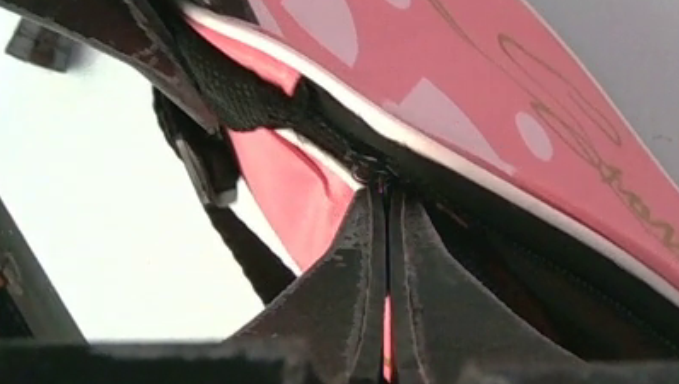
Seen from the camera, the point at <14, 294> lies at a depth of 41 cm.
Of the two, the point at <621, 335> and the point at <89, 238>, the farther is the point at <89, 238>.
From the viewpoint of this photo, the point at <227, 11> is 14 cm away.
